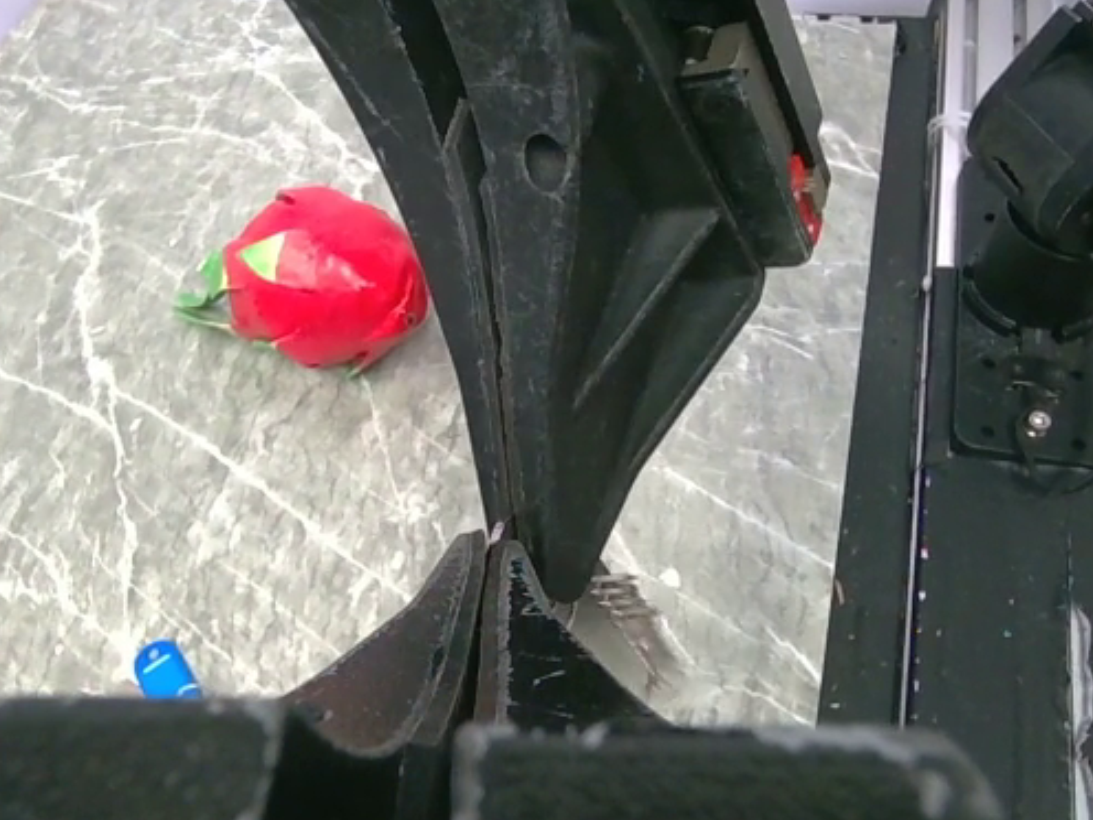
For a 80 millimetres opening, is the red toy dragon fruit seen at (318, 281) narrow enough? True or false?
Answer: False.
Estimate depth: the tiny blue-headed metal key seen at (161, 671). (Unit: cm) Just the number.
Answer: 41.1
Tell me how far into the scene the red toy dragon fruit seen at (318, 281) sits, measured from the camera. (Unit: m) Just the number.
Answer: 0.416
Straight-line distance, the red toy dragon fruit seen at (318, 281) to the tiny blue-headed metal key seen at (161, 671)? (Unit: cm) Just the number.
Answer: 20.2
